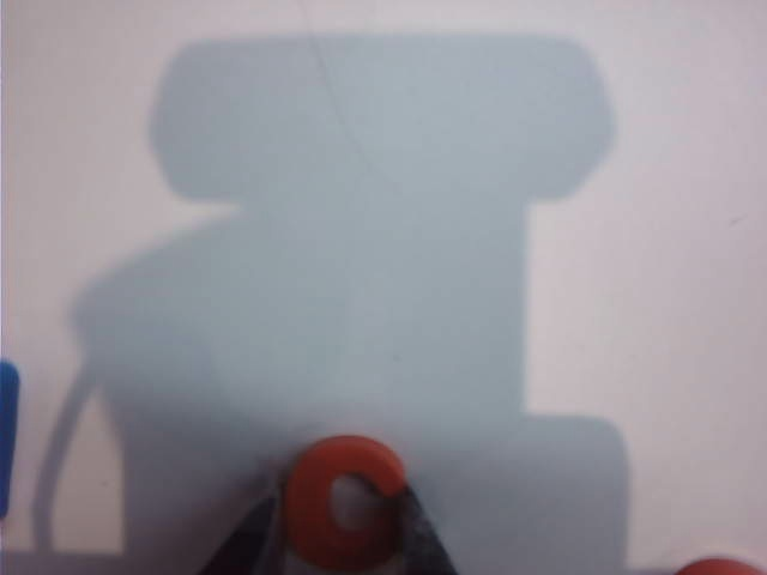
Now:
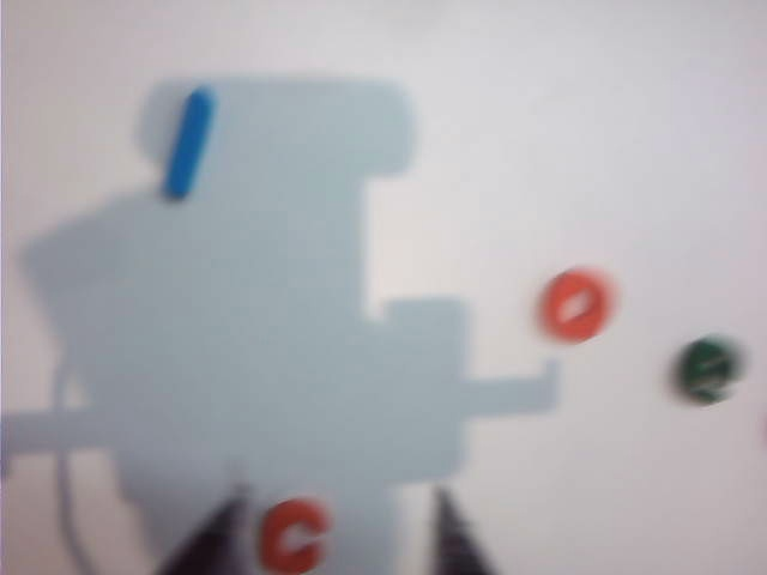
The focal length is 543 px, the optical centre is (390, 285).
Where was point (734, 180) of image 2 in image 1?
out of view
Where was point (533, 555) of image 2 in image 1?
out of view
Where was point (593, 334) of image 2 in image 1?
out of view
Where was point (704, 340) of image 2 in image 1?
out of view
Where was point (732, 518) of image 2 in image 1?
out of view
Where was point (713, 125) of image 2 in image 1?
out of view
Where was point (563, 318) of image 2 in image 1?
out of view
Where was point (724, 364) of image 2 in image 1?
out of view
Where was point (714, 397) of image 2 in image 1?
out of view
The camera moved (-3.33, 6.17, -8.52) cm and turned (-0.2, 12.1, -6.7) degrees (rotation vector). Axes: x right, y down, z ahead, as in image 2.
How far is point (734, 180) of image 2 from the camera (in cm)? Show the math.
Same point in image 1: out of view, so can't triangulate
Depth ≈ 20.0 cm
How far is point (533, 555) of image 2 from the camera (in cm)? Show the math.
Same point in image 1: out of view, so can't triangulate
Depth ≈ 20.3 cm
